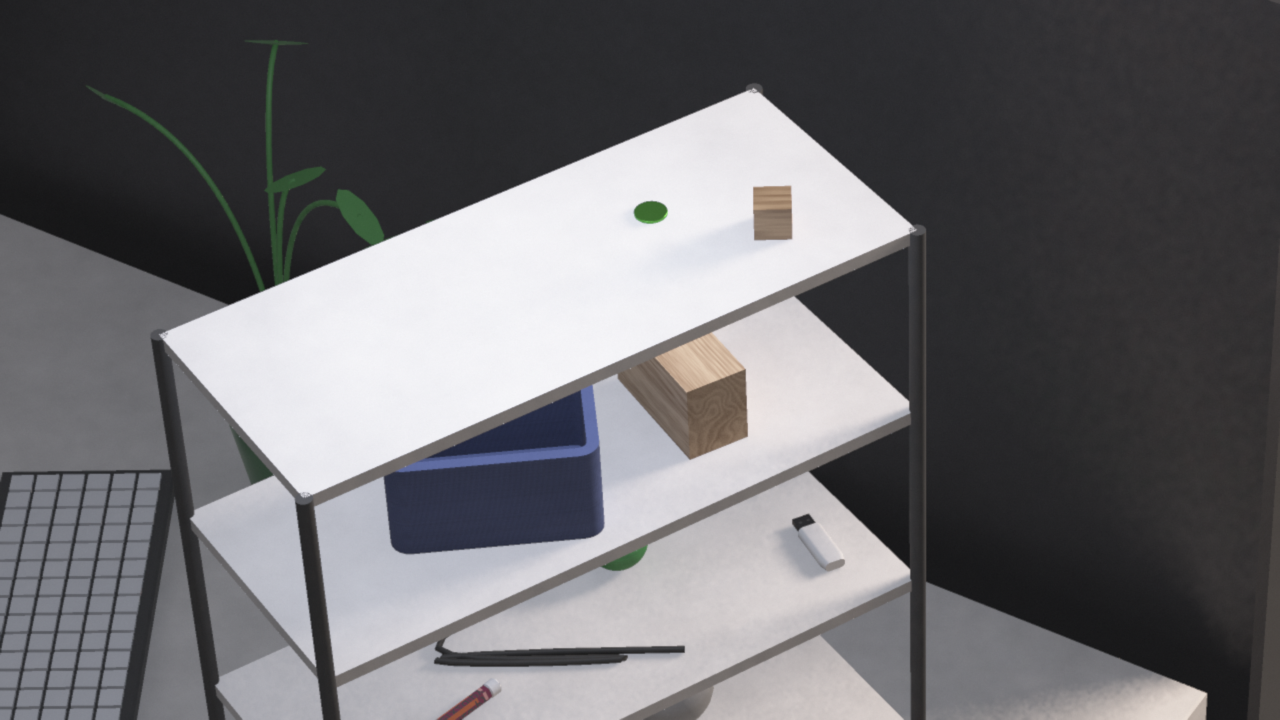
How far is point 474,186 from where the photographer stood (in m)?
3.13

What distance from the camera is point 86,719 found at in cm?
292.2

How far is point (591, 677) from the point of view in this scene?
8.372 feet

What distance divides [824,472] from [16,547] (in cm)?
59.1

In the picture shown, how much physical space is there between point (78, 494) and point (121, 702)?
8.89 inches

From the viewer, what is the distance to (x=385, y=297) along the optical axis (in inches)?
94.77

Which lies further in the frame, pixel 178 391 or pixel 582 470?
pixel 178 391

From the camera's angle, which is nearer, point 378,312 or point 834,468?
point 378,312

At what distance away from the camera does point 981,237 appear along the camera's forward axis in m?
2.86

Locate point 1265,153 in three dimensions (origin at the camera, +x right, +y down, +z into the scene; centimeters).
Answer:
(39.6, -13.1, 267.4)

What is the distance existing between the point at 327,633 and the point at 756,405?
1.097ft

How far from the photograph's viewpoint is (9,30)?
10.946 feet

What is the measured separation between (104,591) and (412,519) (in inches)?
25.71

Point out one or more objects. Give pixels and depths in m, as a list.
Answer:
- coin (650, 212): 2.454 m
- plug (818, 543): 2.623 m

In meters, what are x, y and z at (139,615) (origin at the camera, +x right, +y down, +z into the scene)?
(-0.356, 0.182, 3.005)

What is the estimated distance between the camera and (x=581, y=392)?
244.8 centimetres

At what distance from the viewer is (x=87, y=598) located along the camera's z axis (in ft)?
9.91

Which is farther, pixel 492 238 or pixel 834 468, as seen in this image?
pixel 834 468
